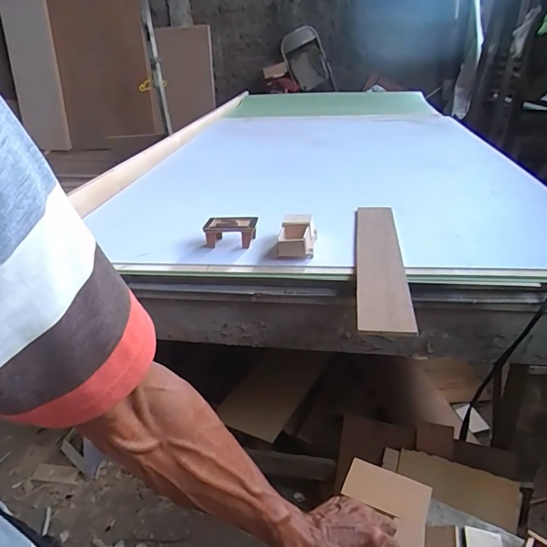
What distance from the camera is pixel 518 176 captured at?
3.467 feet

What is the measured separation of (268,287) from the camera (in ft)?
2.568

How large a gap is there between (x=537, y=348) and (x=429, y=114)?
5.442 feet

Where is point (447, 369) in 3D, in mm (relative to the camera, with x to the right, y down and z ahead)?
(640, 353, 1470)

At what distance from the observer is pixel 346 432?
1023 mm

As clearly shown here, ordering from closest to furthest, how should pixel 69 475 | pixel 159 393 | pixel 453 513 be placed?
1. pixel 159 393
2. pixel 453 513
3. pixel 69 475

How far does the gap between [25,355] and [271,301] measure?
1.981ft

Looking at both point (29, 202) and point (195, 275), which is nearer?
point (29, 202)

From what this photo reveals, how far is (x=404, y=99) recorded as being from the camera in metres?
2.225

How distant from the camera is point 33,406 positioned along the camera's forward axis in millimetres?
232

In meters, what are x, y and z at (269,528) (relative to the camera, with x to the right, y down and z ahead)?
(-0.004, 0.233, 0.364)

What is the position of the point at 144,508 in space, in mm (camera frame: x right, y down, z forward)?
(-365, 664, 1126)

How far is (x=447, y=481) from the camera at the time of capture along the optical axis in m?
0.926

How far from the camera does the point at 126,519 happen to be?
3.608 feet

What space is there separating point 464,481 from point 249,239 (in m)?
0.738

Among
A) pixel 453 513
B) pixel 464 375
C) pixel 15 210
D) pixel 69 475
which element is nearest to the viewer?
pixel 15 210

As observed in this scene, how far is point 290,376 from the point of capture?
116.6 centimetres

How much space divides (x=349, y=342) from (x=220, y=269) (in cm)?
30.4

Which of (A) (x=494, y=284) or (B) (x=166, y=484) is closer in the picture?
(B) (x=166, y=484)

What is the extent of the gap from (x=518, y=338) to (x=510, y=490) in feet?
1.292

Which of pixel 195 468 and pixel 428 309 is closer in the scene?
pixel 195 468

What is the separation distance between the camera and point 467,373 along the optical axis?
1439 millimetres

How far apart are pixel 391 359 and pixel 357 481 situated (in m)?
0.859
